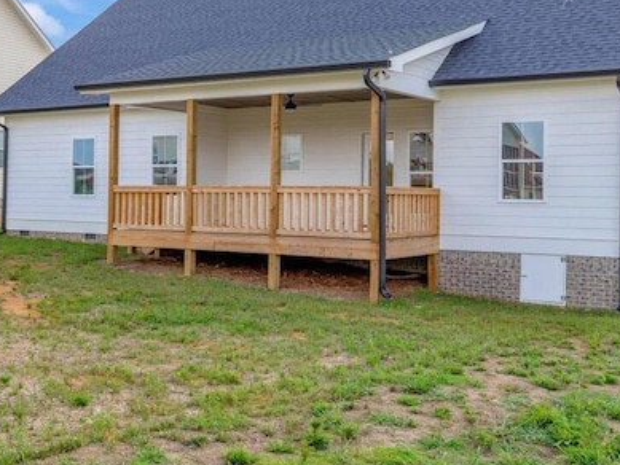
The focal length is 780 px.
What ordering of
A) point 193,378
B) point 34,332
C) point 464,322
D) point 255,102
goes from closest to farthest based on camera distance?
point 193,378 → point 34,332 → point 464,322 → point 255,102

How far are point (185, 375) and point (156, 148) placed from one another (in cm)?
1111

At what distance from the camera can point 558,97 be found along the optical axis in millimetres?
12689

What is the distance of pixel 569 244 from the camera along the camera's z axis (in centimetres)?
1273

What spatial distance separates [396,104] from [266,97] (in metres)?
2.48

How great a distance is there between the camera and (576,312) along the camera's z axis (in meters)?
12.2

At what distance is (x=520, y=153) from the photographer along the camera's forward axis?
13.1 m

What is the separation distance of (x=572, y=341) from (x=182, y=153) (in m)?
10.0

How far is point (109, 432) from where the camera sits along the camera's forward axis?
18.2ft

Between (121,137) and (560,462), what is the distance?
1468 centimetres

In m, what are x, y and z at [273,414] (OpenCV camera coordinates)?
(-0.28, 1.40, 6.11)

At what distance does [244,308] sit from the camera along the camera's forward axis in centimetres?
1098

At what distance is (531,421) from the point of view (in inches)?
238

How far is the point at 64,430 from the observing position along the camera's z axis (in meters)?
5.56

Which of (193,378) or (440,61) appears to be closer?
(193,378)

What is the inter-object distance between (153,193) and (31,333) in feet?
20.2

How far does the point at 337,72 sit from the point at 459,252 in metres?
3.97

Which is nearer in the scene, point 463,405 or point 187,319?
point 463,405

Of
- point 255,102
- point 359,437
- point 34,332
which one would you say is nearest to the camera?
point 359,437

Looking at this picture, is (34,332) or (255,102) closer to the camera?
(34,332)

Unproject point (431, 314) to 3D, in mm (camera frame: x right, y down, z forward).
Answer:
(1739, 1174, 11225)

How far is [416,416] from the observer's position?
625cm

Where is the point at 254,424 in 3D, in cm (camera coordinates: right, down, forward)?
(-41, 142, 587)
